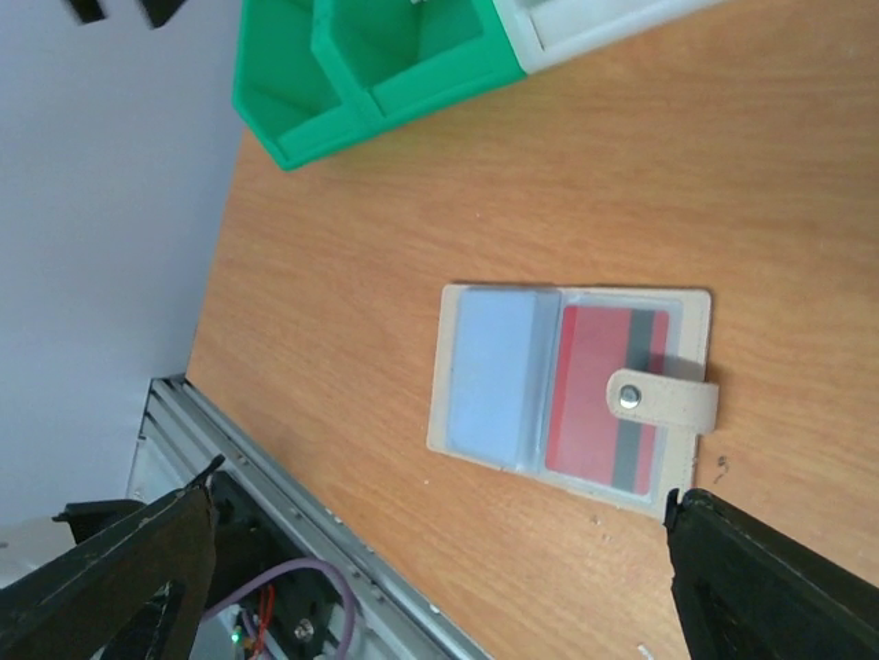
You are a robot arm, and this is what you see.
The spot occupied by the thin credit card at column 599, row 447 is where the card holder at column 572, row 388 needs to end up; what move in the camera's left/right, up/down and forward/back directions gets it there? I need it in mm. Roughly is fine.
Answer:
right 10, down 27, back 12
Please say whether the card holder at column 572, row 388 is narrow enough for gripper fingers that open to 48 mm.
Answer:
No.
